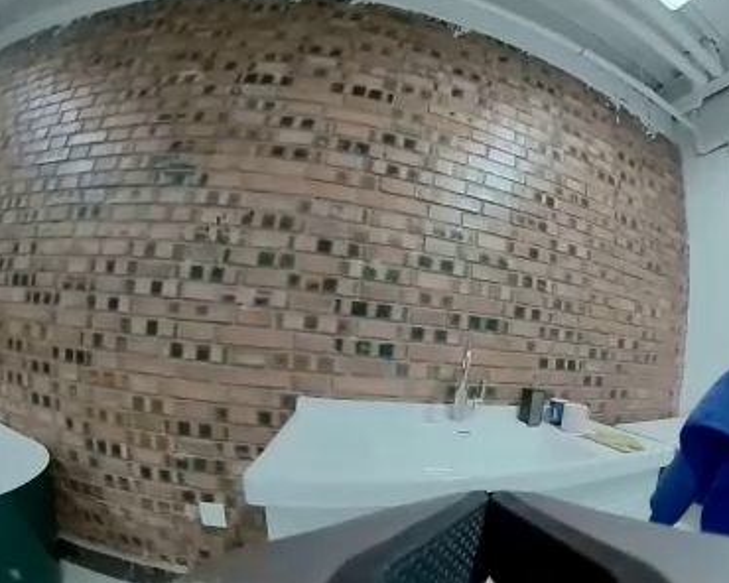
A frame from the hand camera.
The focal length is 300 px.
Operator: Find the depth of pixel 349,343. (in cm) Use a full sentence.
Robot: The range from the camera to pixel 349,343 is 95.7 cm.
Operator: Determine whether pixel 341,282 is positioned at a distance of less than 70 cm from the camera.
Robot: Nope.
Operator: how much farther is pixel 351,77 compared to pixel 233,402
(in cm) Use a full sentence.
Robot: From the viewpoint, pixel 351,77 is farther than pixel 233,402 by approximately 15.8 cm.
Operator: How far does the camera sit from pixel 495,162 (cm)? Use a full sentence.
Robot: The distance between the lens and pixel 495,162 is 105.0 cm.
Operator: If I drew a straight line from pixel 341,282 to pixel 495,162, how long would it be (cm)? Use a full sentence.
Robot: From pixel 341,282 to pixel 495,162 it is 73.1 cm.
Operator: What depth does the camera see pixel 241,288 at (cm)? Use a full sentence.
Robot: Relative to the camera, pixel 241,288 sits at a depth of 98.3 cm.
